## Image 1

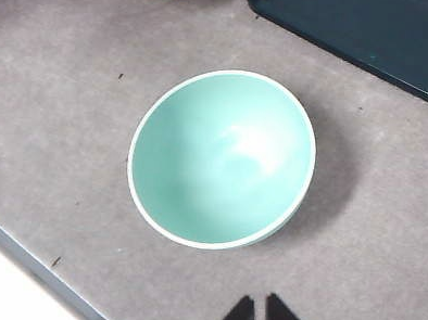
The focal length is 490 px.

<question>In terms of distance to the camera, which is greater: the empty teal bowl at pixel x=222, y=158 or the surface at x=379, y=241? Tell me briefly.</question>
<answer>The empty teal bowl at pixel x=222, y=158 is further.</answer>
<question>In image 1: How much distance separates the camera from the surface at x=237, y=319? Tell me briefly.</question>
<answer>10.4 cm.</answer>
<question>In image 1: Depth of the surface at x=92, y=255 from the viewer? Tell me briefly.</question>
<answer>About 36.7 cm.</answer>
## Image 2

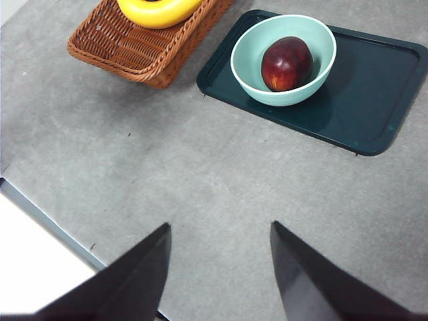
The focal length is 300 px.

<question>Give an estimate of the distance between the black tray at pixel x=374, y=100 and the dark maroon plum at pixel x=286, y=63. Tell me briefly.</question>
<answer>They're about 11.4 cm apart.</answer>
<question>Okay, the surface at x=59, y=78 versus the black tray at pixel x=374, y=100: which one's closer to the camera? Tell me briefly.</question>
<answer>It's the black tray at pixel x=374, y=100.</answer>
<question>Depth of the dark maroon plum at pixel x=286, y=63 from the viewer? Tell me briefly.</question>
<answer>Depth: 34.6 cm.</answer>
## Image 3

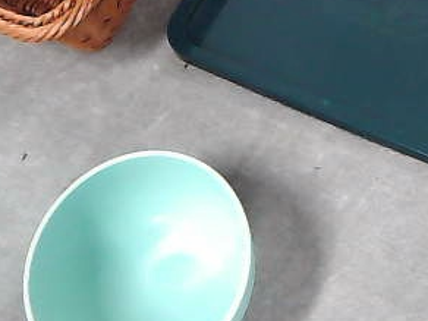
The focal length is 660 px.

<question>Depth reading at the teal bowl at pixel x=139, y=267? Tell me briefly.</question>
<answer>38.3 cm, roughly.</answer>
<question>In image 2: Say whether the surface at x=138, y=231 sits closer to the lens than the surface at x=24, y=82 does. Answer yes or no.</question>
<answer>Yes</answer>
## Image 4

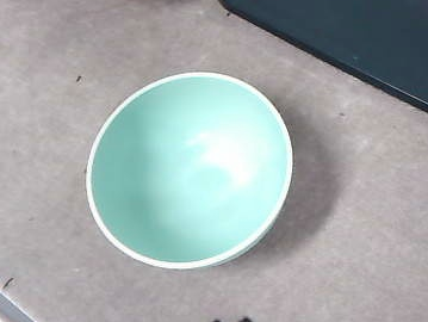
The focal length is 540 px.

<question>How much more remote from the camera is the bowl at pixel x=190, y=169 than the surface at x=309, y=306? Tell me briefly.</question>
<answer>5.0 cm more distance.</answer>
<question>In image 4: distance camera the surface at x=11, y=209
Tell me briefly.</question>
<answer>Close to 38.7 cm.</answer>
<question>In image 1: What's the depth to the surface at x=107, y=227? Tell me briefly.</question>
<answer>About 37.3 cm.</answer>
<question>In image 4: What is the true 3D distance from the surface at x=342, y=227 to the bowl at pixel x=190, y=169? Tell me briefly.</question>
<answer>I'd say 10.8 cm.</answer>
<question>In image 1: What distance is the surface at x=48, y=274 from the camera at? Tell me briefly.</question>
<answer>It's roughly 37.2 cm from the lens.</answer>
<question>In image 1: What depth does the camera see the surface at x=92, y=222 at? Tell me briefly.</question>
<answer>37.8 cm from the camera.</answer>
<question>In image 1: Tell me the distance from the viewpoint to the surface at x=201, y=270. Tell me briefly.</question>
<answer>34.0 cm, roughly.</answer>
